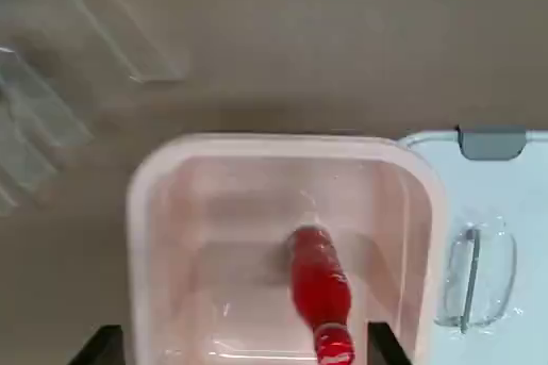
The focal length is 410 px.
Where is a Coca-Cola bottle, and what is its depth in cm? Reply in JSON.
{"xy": [320, 281], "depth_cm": 35.4}
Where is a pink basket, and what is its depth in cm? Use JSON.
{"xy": [159, 277], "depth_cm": 34.4}
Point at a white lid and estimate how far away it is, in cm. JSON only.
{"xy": [499, 351], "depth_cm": 49.2}
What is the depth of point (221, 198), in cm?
44.6
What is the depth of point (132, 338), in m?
0.493
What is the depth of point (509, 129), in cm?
42.5
